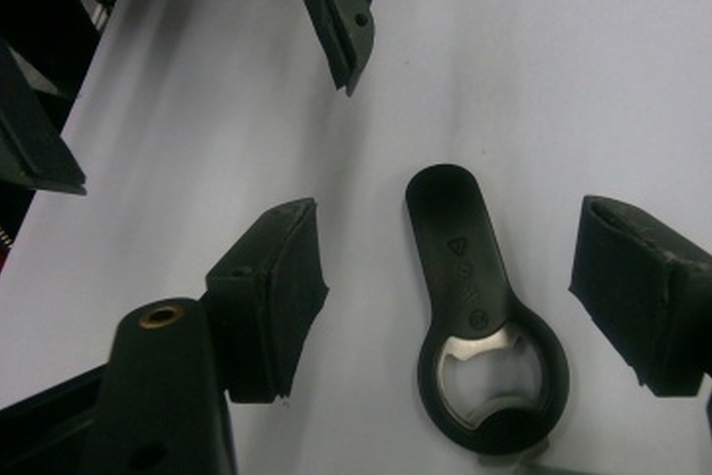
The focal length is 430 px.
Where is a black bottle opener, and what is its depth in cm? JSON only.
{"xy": [483, 319], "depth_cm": 13.6}
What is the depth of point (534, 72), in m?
0.18
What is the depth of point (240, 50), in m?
0.20
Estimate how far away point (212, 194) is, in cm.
17.2
